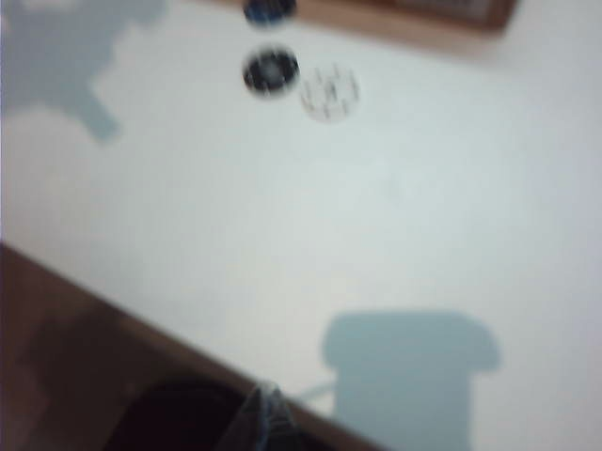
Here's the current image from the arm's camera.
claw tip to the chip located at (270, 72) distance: 25 cm
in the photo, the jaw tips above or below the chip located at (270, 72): below
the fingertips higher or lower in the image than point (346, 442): higher
